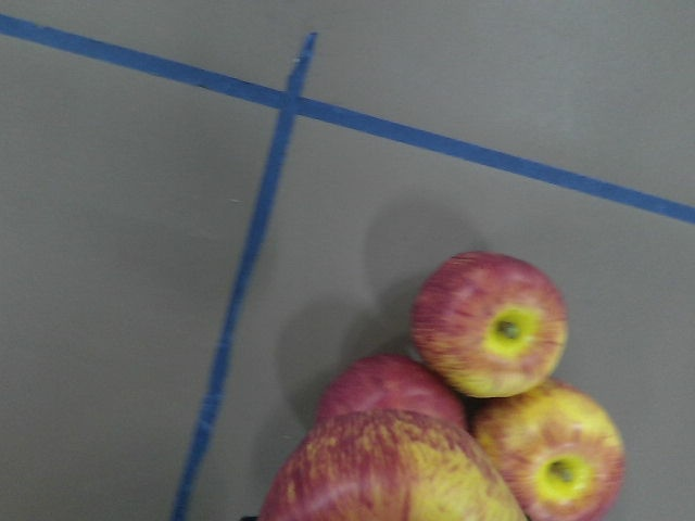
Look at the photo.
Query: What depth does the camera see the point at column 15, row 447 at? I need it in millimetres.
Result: approximately 265 mm
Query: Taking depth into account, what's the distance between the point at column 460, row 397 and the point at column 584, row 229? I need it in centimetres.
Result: approximately 12.4 cm
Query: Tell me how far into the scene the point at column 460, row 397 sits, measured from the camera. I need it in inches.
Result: approximately 10.2 in
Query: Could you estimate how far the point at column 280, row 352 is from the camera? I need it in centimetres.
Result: approximately 28.0 cm
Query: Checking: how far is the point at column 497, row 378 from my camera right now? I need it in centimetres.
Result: approximately 23.7 cm
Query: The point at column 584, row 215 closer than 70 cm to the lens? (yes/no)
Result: yes
